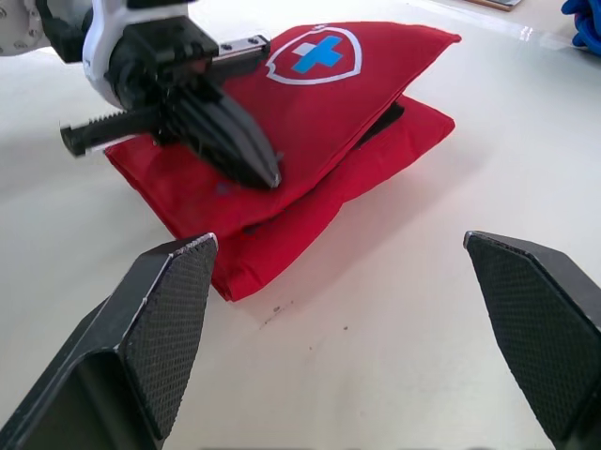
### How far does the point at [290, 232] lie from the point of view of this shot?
roughly 196 millimetres

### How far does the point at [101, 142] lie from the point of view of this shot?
roughly 192 millimetres

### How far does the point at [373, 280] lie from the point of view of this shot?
roughly 206 millimetres

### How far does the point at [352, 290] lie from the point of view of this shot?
roughly 203 millimetres

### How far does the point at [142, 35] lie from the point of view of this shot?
roughly 183 millimetres

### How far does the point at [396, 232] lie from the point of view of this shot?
roughly 226 millimetres

